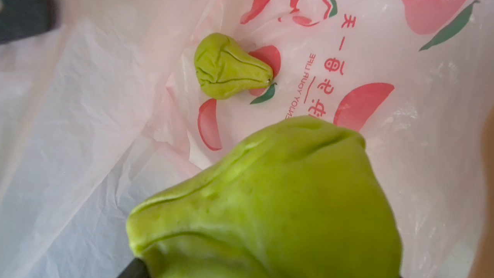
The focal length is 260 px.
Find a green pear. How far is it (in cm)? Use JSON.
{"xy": [231, 72], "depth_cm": 26.6}
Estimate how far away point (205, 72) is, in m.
0.265
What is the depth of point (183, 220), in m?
0.085
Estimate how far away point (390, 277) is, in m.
0.072
